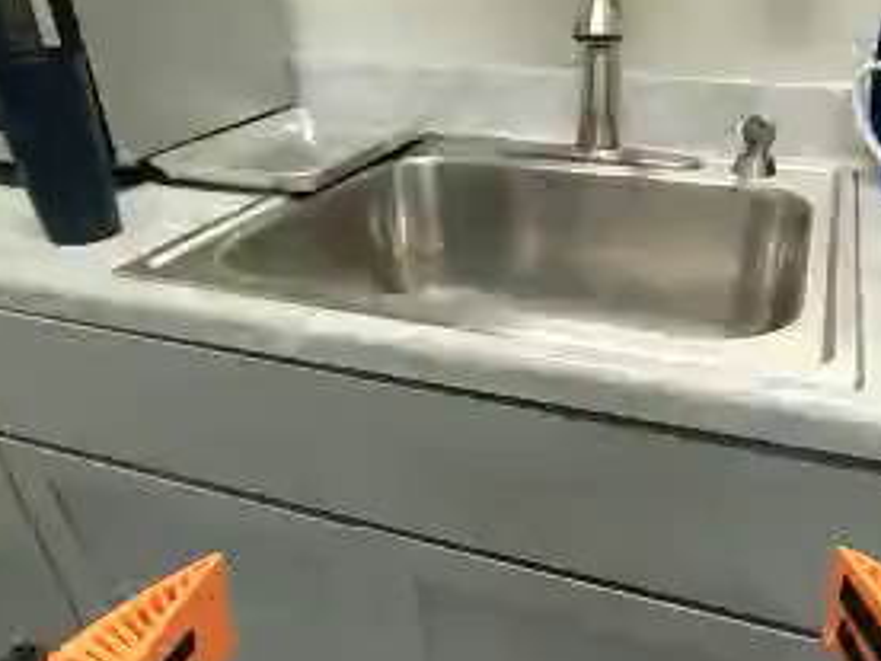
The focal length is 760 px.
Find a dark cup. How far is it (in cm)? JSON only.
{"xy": [36, 91], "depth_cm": 65.7}
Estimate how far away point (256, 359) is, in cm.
62.3
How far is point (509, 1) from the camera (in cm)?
101.2
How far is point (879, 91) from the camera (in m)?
0.83
